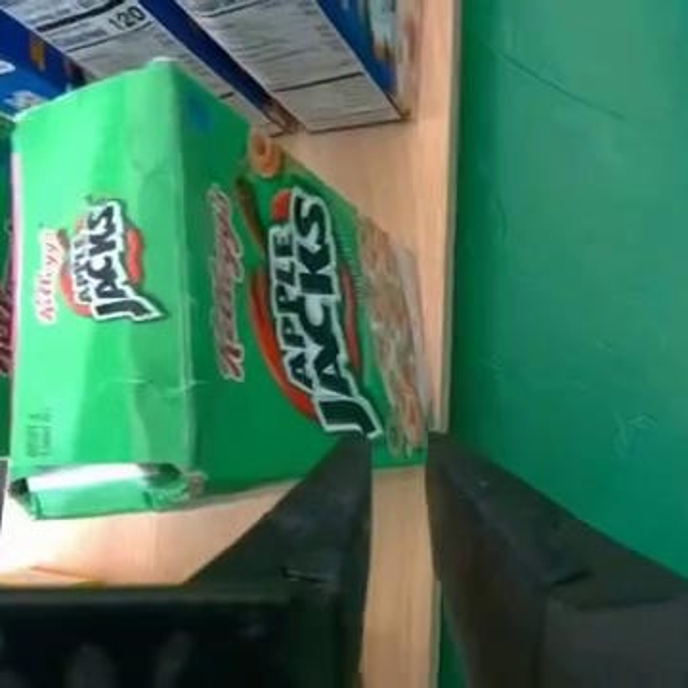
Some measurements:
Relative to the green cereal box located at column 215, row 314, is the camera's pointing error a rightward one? yes
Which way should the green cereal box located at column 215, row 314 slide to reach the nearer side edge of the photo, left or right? left
